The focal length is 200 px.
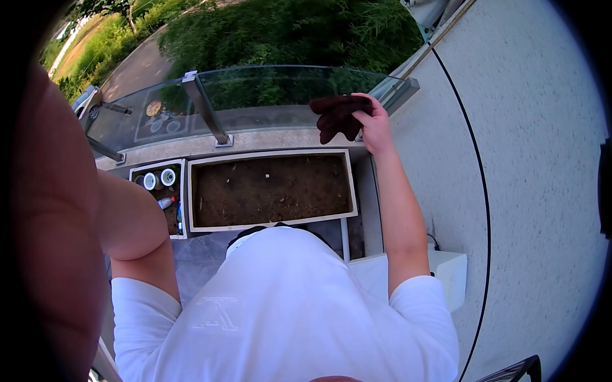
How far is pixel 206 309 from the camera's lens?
0.670 feet

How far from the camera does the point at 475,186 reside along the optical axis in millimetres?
538

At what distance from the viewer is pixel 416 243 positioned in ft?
1.145

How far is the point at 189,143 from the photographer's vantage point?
105.2 centimetres

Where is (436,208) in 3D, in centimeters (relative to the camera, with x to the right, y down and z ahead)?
(59.1, 8.0, 76.0)

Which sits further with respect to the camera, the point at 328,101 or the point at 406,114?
the point at 406,114

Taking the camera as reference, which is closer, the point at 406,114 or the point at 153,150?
the point at 406,114

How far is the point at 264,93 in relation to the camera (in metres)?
2.319

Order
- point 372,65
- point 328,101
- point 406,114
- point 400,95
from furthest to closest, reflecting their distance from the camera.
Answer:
1. point 372,65
2. point 406,114
3. point 400,95
4. point 328,101

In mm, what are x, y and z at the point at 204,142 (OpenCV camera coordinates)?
(-632, -298, 1094)

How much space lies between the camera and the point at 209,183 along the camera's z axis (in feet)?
4.013

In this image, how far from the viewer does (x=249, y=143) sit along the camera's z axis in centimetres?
111.9

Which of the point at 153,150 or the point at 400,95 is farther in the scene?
the point at 153,150

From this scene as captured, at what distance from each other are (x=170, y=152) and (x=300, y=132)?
2.842ft

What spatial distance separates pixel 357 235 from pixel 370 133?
1.338 meters

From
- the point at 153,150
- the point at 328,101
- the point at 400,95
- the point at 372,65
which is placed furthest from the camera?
the point at 372,65

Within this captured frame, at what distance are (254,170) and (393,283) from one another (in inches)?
43.28

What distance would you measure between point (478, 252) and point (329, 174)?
1.002 meters

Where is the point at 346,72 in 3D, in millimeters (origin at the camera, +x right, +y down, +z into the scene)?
(472, -1413, 2031)

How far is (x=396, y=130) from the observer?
3.227ft

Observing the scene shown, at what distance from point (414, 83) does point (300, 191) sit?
919 mm

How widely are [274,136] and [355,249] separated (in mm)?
1086

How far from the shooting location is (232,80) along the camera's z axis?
90.22 inches
